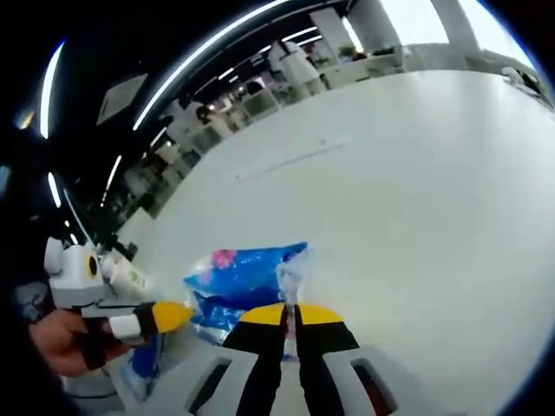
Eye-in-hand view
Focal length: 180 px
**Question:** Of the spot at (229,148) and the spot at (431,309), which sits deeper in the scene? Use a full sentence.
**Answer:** Of the two, the spot at (229,148) and the spot at (431,309), the farther is the spot at (229,148).

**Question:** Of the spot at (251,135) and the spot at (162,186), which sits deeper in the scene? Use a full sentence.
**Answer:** Of the two, the spot at (251,135) and the spot at (162,186), the farther is the spot at (162,186).

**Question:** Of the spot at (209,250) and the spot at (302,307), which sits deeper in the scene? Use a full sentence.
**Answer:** Of the two, the spot at (209,250) and the spot at (302,307), the farther is the spot at (209,250).

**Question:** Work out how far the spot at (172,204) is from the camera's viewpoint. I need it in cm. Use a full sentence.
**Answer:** In camera coordinates, the spot at (172,204) has a depth of 60.7 cm.

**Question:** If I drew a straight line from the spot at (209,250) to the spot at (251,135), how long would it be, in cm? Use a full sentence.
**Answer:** The estimated distance from the spot at (251,135) to the spot at (209,250) is 53.1 cm.

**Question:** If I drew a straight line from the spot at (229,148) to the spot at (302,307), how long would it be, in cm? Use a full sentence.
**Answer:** A straight line from the spot at (229,148) to the spot at (302,307) would be 73.0 cm long.

